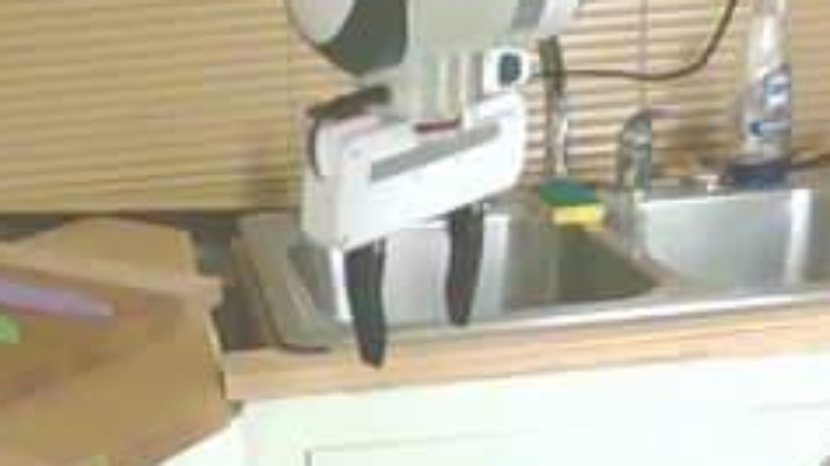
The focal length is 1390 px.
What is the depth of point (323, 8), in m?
0.759
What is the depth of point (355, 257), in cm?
93.8
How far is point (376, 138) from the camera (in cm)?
89.1
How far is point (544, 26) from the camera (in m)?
0.805
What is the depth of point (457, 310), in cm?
102.4
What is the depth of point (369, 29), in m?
0.750
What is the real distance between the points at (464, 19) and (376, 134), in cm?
13.1
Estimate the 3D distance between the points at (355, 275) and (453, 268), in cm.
10.1
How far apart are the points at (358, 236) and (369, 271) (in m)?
0.035
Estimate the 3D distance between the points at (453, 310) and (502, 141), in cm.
12.8
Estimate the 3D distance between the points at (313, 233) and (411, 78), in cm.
11.6
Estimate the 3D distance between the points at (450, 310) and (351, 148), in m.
0.195
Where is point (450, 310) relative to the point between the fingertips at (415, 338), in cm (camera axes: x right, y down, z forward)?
2.8, -2.2, 2.1
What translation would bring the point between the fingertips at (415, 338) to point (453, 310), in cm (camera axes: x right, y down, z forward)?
3.1, -2.2, 1.8
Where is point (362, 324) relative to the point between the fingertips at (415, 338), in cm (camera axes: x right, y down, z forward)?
-4.1, -0.8, -4.0
